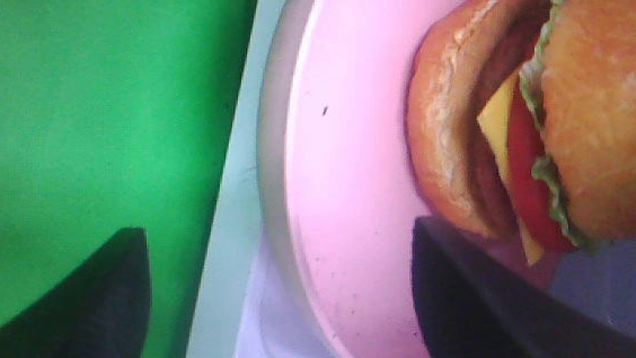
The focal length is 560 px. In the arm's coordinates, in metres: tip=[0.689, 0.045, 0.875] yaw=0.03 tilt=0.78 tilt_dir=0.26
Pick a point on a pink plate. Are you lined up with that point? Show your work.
Pink plate: pixel (364, 123)
Spot straight below the gripper: (65, 163)
Offset right in the picture ≈ 0.102 m
Offset up in the picture ≈ 0.007 m
Picture right, in the arm's axes = (cos(yaw), sin(yaw)) = (cos(0.03), sin(0.03)) = (1.000, 0.030)
Picture up, in the arm's axes = (-sin(yaw), cos(yaw)) = (-0.030, 1.000)
Move = offset right * picture right + offset up * picture up = 0.102 * (1.000, 0.030) + 0.007 * (-0.030, 1.000) = (0.102, 0.010) m
Goal = tip + move = (0.689, 0.045) + (0.102, 0.010) = (0.791, 0.055) m
Length of the move = sqrt(0.102^2 + 0.010^2) = 0.102 m
Lined up (within 0.02 m)? 0.102 >= 0.02, so no
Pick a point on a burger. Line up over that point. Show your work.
Burger: pixel (547, 112)
Spot straight below the gripper: (65, 163)
Offset right in the picture ≈ 0.128 m
Offset up in the picture ≈ 0.016 m
Picture right, in the arm's axes = (cos(yaw), sin(yaw)) = (cos(0.03), sin(0.03)) = (1.000, 0.030)
Picture up, in the arm's axes = (-sin(yaw), cos(yaw)) = (-0.030, 1.000)
Move = offset right * picture right + offset up * picture up = 0.128 * (1.000, 0.030) + 0.016 * (-0.030, 1.000) = (0.128, 0.020) m
Goal = tip + move = (0.689, 0.045) + (0.128, 0.020) = (0.817, 0.065) m
Length of the move = sqrt(0.128^2 + 0.020^2) = 0.130 m
Lined up to begin with (within 0.02 m)? 0.130 >= 0.02, so no
